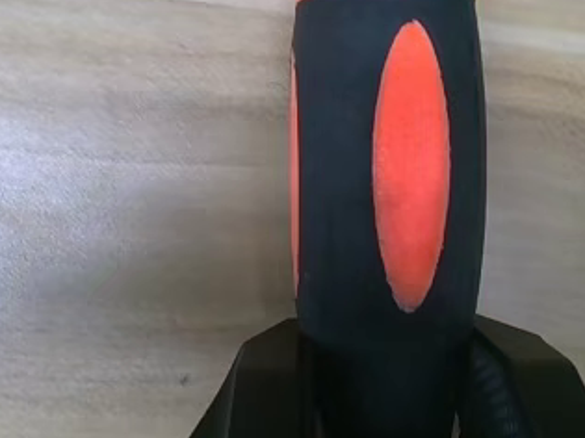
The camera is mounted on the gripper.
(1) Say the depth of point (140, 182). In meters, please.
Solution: 0.109 meters
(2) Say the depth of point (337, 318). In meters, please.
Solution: 0.085 meters
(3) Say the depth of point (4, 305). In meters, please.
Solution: 0.105 meters
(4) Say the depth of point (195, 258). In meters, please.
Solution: 0.108 meters
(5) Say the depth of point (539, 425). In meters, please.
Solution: 0.067 meters
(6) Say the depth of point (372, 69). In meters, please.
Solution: 0.085 meters
